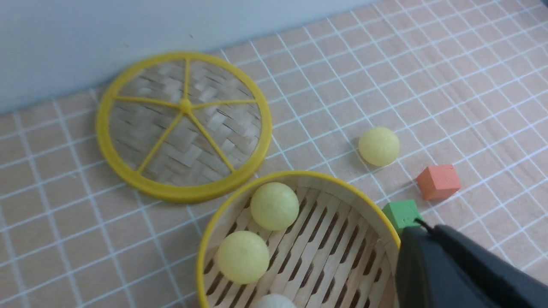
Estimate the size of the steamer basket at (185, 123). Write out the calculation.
Real size ≈ 21.8 cm
Edge pixels: (101, 103), (266, 150)
Apparent size = √((266 − 101)² + (150 − 103)²) = 172 px
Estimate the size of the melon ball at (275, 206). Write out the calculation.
Real size ≈ 5.4 cm
Edge pixels: (250, 206), (299, 206)
Apparent size = 299 − 250 = 49 px
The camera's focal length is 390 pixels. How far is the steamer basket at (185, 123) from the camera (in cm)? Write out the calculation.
Depth = focal length × real size ÷ apparent size = 390 × 21.8 ÷ 172 = 49.4 cm
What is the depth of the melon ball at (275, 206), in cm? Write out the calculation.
Depth = focal length × real size ÷ apparent size = 390 × 5.4 ÷ 49 = 43.0 cm
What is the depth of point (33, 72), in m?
0.470
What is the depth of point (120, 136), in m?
0.470
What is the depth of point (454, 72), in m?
0.632
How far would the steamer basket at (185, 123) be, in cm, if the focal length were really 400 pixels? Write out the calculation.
Depth = focal length × real size ÷ apparent size = 400 × 21.8 ÷ 172 = 50.7 cm
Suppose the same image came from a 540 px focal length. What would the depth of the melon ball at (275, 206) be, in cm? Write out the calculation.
Depth = focal length × real size ÷ apparent size = 540 × 5.4 ÷ 49 = 59.5 cm
